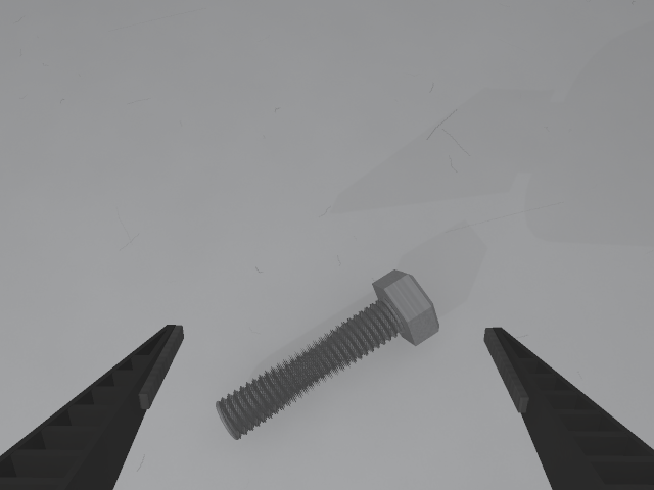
The bolt @ (343, 344) is how far from the camera? Answer: 18.8 centimetres
Please report the distance between the lens and the point at (281, 329). Answer: 20.9 centimetres
Quick one: depth of the point at (287, 443)? Answer: 19.3 centimetres
Tell me the distance between the bolt @ (343, 344) and the point at (287, 443). Answer: 4.3 centimetres
Looking at this photo, what's the depth of the point at (495, 222)? Answer: 22.0 centimetres
